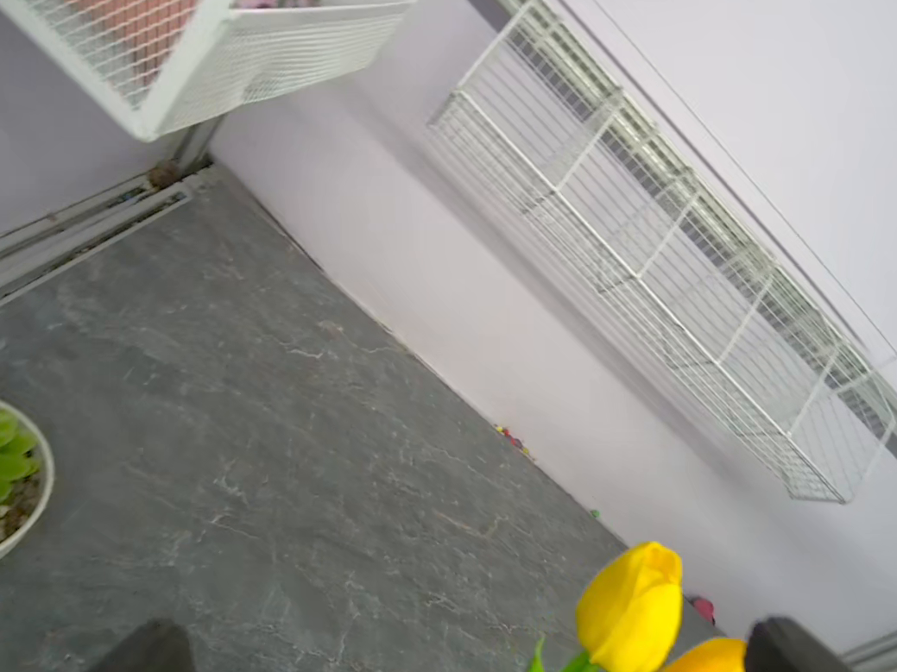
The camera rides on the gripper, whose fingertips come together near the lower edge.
How far should the end effector advance along its axis to be level with the yellow tulip @ (632, 601)? 7.6 cm
Which direction, left or right, aligns the end effector with the yellow tulip @ (632, 601)? right
